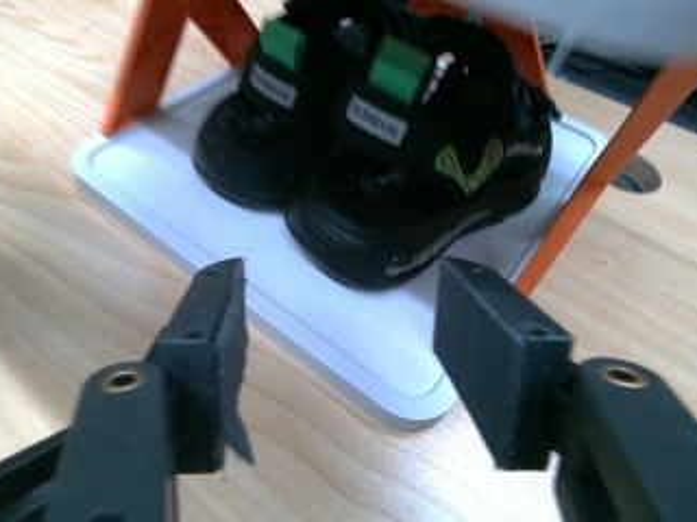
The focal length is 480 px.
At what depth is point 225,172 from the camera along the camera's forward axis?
0.241 m

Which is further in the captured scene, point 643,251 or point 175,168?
point 643,251

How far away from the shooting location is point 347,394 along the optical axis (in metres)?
0.201

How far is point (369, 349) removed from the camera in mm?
209

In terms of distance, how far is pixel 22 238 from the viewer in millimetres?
226

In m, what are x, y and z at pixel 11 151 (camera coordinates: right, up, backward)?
(-0.202, 0.066, -0.264)

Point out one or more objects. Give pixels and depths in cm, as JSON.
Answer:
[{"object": "shoes", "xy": [397, 140], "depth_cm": 18.9}]

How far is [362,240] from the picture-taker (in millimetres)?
211

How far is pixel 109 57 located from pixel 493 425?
14.77 inches

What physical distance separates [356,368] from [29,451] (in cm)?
15.0

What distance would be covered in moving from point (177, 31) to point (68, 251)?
0.142 m

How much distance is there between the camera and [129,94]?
26.1 centimetres

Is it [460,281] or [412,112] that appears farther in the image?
[412,112]

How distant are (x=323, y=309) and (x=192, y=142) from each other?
0.458 feet

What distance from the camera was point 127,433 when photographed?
5.4 centimetres

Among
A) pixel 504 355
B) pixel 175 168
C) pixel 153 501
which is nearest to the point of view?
pixel 153 501

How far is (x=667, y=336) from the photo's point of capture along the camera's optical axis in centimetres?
25.1

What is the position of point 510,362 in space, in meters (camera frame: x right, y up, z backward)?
(0.025, -0.016, -0.076)
